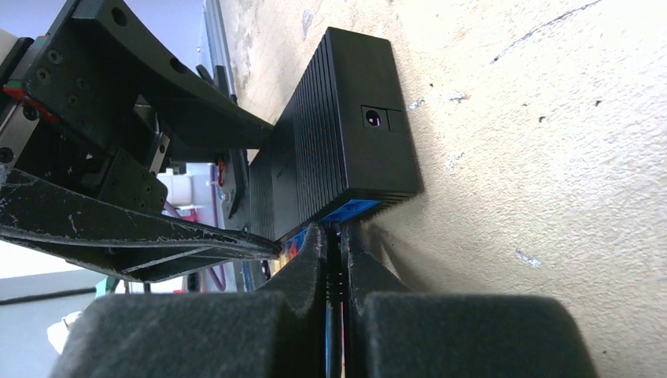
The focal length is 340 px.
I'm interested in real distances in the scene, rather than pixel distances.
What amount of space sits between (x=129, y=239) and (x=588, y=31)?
0.560 ft

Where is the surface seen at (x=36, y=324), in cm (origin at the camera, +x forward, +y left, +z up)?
(242.8, 218.2, -94.2)

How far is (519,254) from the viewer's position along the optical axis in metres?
0.094

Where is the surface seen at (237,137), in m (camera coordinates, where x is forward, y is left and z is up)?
(0.214, 0.064, 0.035)

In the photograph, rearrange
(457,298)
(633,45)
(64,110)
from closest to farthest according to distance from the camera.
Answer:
(457,298)
(633,45)
(64,110)

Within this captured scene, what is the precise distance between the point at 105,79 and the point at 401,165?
151mm

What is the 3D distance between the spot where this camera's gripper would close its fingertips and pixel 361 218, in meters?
0.024

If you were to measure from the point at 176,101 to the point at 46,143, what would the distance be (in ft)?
0.202

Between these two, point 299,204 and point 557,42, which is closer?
point 557,42

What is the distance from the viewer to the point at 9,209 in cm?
11.4

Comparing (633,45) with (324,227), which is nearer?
(633,45)

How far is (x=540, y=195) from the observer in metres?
0.088

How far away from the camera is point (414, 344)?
31mm

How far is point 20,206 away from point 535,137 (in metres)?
0.164

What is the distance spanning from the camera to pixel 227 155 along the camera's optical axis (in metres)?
0.403

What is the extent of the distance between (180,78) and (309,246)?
0.127 metres

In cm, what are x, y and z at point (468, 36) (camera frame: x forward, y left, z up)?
(10.6, -4.0, 4.9)

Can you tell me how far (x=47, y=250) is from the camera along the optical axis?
0.134m

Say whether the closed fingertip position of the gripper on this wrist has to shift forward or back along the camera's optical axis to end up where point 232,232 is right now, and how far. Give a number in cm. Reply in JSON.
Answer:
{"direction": "forward", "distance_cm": 2.6}

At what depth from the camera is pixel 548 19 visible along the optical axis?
3.31 inches

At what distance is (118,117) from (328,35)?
4.76 inches

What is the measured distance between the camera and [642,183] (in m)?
0.069

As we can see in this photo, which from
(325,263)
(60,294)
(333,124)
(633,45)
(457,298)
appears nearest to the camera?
(457,298)

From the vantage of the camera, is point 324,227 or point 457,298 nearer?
point 457,298

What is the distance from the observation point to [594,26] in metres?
0.075

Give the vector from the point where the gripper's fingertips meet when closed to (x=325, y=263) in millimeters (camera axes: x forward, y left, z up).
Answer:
(-49, 2, 6)

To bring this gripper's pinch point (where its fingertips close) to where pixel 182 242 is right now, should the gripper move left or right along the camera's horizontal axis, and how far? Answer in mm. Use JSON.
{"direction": "left", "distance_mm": 72}
